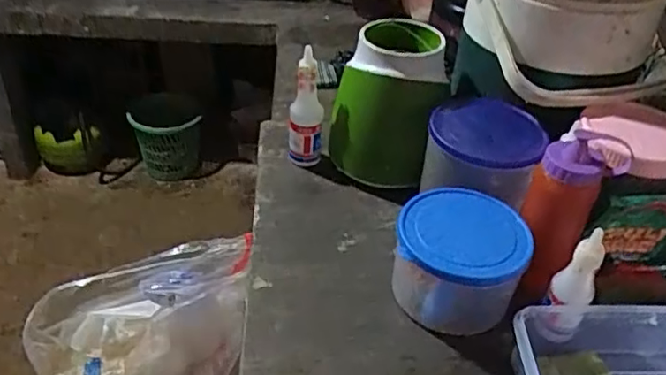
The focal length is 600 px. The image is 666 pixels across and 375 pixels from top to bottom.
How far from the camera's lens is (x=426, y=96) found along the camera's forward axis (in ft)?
2.60

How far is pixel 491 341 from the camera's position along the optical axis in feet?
2.08

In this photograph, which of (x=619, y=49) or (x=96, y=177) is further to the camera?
(x=96, y=177)

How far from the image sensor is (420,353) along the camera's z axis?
2.039 feet

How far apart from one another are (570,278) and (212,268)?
616 mm

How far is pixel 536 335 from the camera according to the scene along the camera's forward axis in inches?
25.36

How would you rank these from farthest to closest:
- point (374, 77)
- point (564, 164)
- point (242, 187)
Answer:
point (242, 187), point (374, 77), point (564, 164)

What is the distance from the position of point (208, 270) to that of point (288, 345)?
1.424 feet

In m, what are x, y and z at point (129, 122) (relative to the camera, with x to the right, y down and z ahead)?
(-0.728, -0.232, 2.140)

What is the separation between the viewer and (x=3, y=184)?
6.962ft

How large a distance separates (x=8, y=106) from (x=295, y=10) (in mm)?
1064

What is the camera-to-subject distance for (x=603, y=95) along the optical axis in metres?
0.71

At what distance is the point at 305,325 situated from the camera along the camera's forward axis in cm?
64.0

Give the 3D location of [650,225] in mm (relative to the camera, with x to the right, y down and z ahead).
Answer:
(366, 44, 690)

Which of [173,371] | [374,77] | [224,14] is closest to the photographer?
[374,77]

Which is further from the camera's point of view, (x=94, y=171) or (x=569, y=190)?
(x=94, y=171)

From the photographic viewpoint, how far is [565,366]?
619 mm

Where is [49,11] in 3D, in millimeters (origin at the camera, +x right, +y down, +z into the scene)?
(-854, -527, 1800)

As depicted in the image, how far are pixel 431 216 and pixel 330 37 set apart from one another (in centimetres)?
114.4

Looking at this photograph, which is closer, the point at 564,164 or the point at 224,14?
the point at 564,164

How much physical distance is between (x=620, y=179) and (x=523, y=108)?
0.15 meters

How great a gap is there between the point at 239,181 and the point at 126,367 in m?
1.29

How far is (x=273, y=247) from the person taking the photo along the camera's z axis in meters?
0.73
